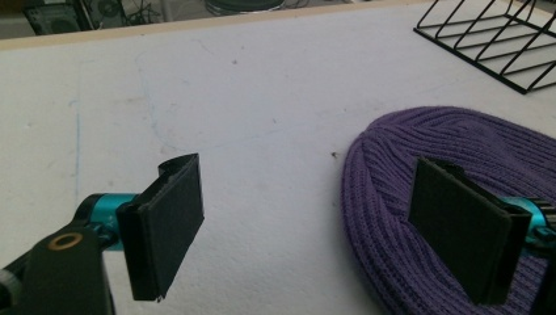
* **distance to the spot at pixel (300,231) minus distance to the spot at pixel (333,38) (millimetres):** -182
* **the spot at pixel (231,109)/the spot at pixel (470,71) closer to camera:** spot at pixel (231,109)
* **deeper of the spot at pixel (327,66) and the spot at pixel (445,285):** spot at pixel (327,66)
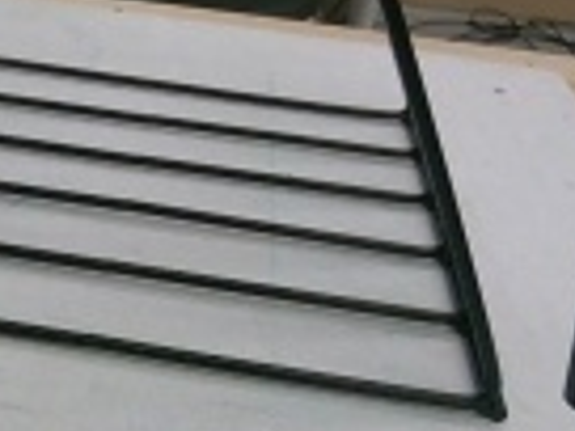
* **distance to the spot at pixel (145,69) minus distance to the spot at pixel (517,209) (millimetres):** 49
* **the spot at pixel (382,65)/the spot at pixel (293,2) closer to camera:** spot at pixel (382,65)
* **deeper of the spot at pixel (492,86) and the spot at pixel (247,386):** spot at pixel (492,86)
